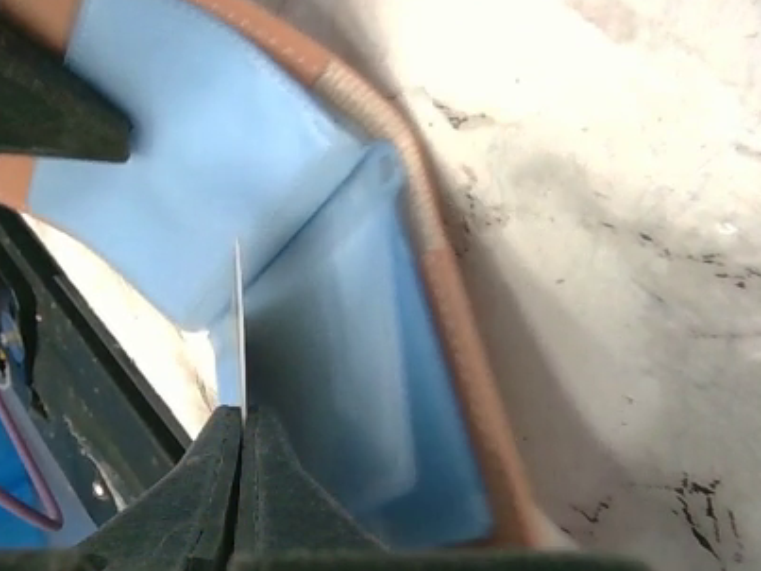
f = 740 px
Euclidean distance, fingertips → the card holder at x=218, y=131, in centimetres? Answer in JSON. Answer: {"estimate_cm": 5.8}
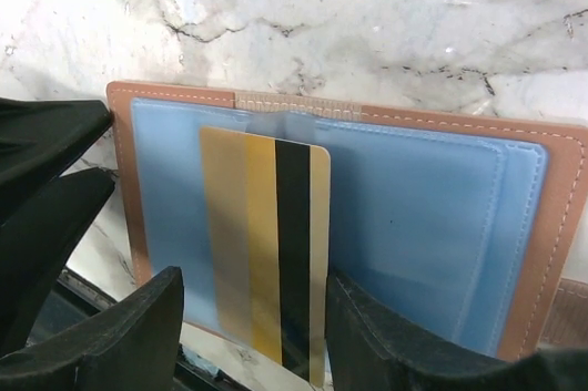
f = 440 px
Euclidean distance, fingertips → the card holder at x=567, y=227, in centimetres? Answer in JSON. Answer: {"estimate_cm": 9.2}
